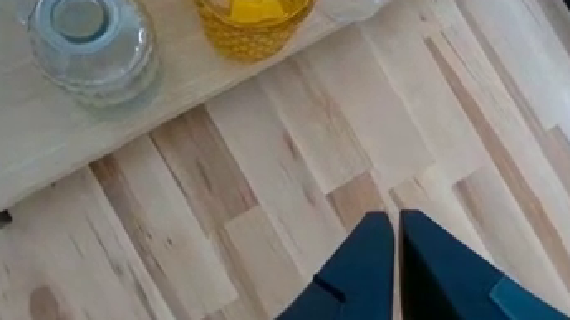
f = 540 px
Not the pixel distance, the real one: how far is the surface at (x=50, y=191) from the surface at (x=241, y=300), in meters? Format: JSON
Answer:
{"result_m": 0.148}
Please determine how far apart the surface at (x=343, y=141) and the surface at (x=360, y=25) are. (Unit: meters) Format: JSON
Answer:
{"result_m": 0.096}
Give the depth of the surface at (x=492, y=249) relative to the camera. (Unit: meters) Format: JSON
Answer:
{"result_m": 0.413}
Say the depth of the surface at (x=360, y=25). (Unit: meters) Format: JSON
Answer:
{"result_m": 0.425}
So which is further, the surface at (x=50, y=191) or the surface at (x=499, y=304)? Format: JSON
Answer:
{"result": "surface at (x=50, y=191)"}
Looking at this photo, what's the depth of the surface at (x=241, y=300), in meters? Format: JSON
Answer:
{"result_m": 0.385}
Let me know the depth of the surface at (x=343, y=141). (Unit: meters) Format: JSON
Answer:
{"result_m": 0.410}
